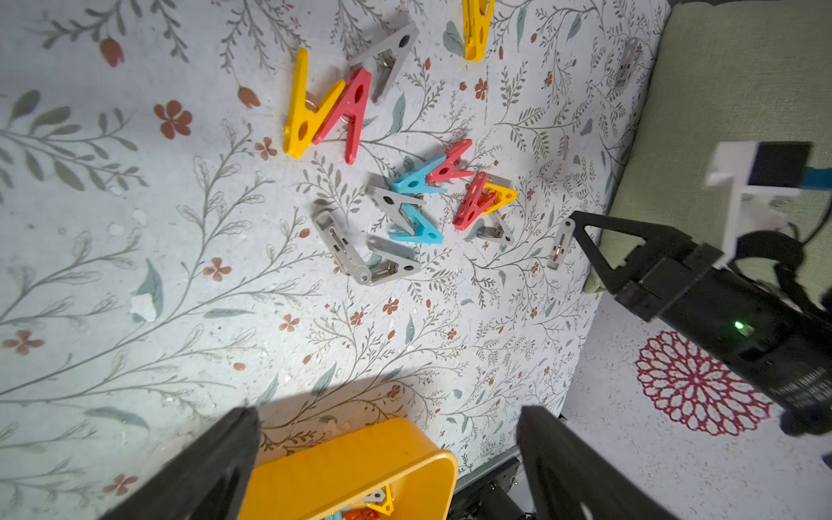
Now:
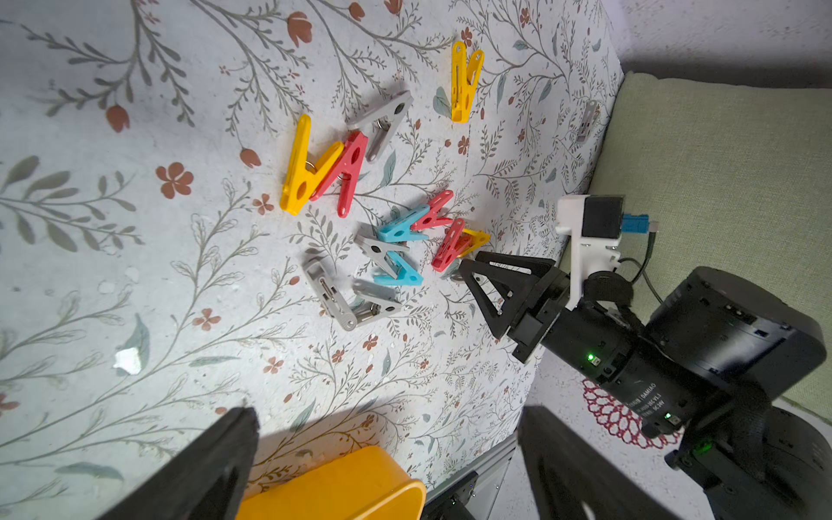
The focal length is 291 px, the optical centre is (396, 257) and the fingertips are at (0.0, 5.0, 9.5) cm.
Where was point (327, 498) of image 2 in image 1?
[352, 464]
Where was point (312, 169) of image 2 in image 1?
[313, 108]
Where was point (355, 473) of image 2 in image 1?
[382, 442]
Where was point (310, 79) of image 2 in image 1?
[305, 11]
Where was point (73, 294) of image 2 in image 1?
[84, 234]
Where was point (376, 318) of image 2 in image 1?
[395, 278]
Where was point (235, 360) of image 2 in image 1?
[249, 315]
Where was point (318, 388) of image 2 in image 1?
[338, 351]
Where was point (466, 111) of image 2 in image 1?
[480, 46]
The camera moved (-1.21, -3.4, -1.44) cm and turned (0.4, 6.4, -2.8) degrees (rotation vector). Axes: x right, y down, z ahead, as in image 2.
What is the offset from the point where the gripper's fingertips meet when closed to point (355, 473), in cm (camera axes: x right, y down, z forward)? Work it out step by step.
In image 1: (382, 442)
Lens distortion: small, but non-square pixels can throw off triangulation
Estimated depth ≈ 28.1 cm
Right of the camera ≈ -3.9 cm
Down from the camera ≈ 19.5 cm
Offset = (right, down, depth) - fingertips = (-3.9, 19.5, 28.1) - (0.0, 5.0, 9.5) = (-3.9, 14.5, 18.6) cm
Between the fingers? no
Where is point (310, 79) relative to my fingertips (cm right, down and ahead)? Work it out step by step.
In image 1: (305, 11)
Lens distortion: small
With the camera's turn undone = (305, 11) rotated by (-0.4, -6.4, 2.8) degrees = (281, 0)
Disparity in y = 0 - 79 = -79 px
Pixels from centre = 0 - 257 = -257 px
Depth = (focal length * move down - pixels from centre * move ahead) / disparity = (291 * (-3.4) - (-257) * (-1.44)) / (-79) = (-989.4 - 370.08) / (-79) = -1359.48 / (-79) = 17.2 cm
Right of the camera ≈ -5.1 cm
Down from the camera ≈ -9.9 cm
Offset = (right, down, depth) - fingertips = (-5.1, -9.9, 17.2) - (0.0, 5.0, 9.5) = (-5.1, -14.9, 7.7) cm
Between the fingers? no
